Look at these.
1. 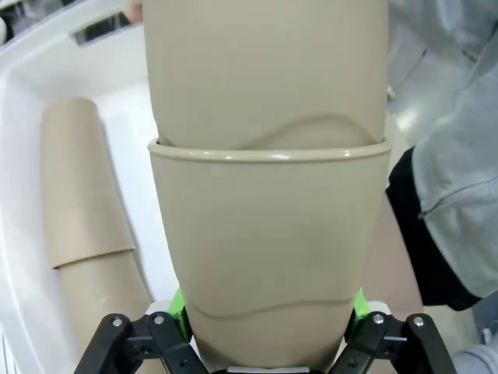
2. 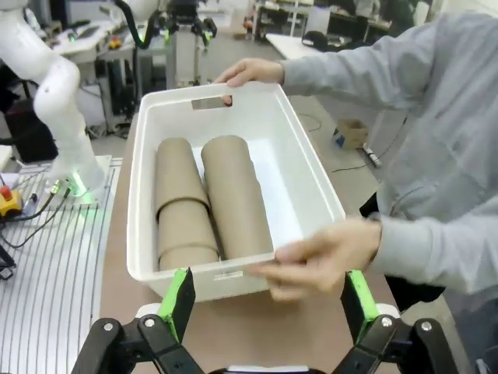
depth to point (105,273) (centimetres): 51
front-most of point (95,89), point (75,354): point (75,354)
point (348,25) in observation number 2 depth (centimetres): 419
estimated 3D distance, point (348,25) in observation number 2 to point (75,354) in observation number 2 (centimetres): 554
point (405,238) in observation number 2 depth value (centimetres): 30
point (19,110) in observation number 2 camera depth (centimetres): 160
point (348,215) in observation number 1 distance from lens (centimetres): 7
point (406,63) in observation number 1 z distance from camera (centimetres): 231
